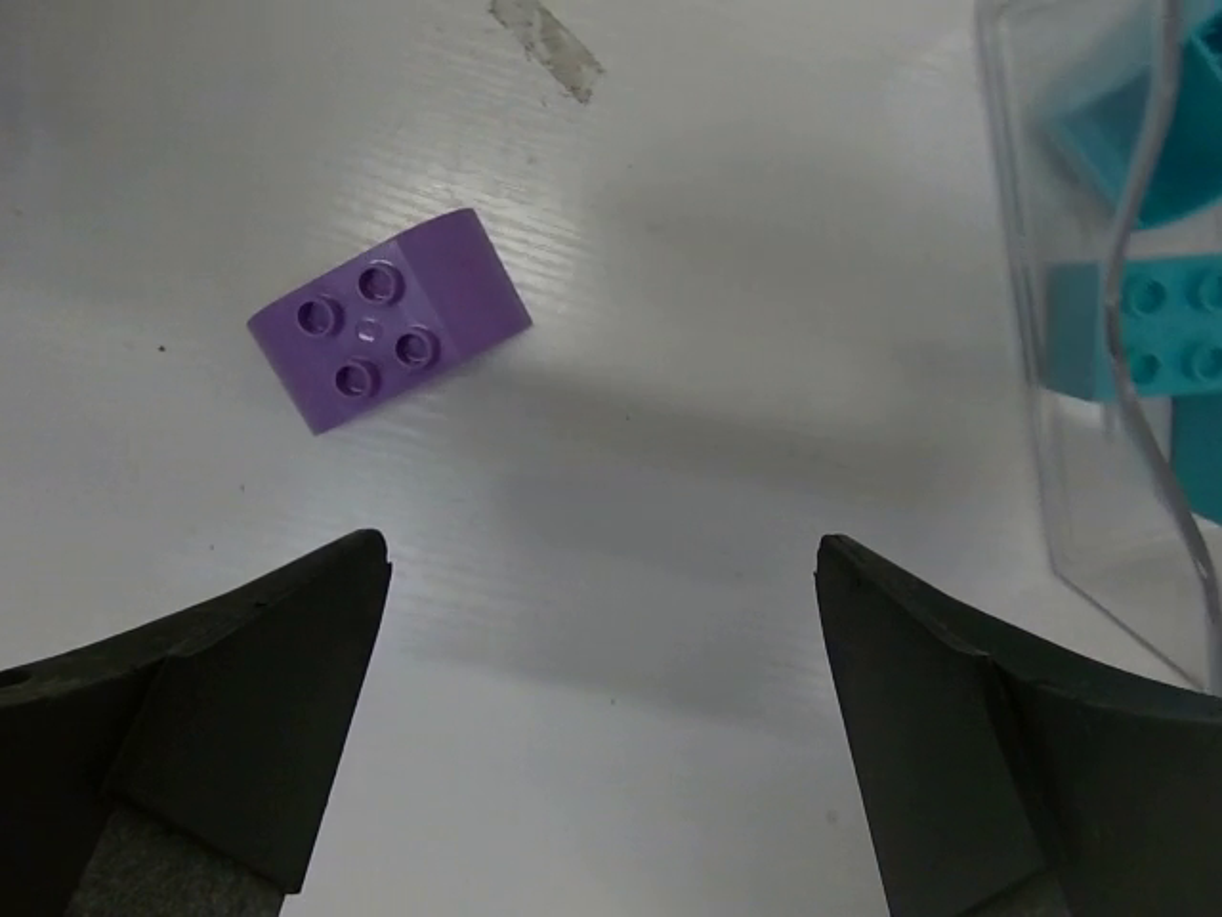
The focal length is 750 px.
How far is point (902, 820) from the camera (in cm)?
10.3
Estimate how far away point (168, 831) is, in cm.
8.0
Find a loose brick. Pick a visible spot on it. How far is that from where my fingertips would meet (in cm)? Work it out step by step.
Where the fingertips would meet: pixel (598, 549), depth ≈ 14.9 cm
Loose brick: pixel (392, 342), depth ≈ 16.9 cm
Forward = object depth − fingertip depth = 16.9 − 14.9 = 2.0 cm
Right of the fingertips ≈ -4.7 cm
Down from the fingertips ≈ -4.4 cm
Total distance = √(forward² + right² + down²) = √(2.0² + (-4.7)² + (-4.4)²) = 6.7 cm
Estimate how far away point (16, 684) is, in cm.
7.3
